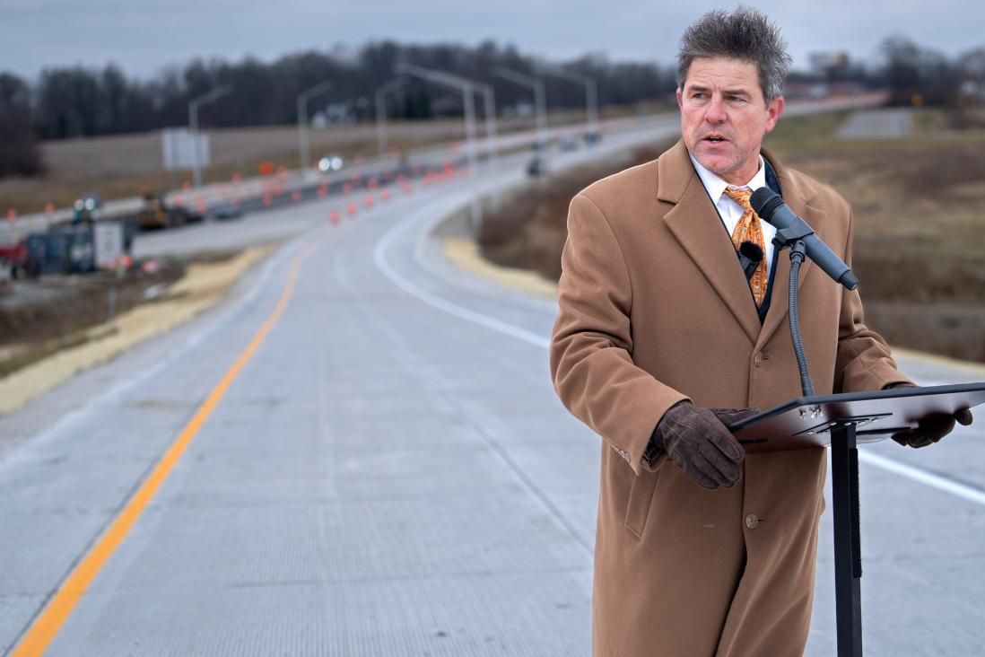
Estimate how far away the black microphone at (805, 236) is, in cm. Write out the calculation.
Edges: (755, 190), (852, 290)
Actual size across the view: about 32.3 cm
Size in pixels = sqrt((852 - 755)^2 + (290 - 190)^2) = 139 px
Focal length: about 1290 px
Depth = focal length * actual size / size in pixels = 1290 * 32.3 / 139 = 299.8 cm
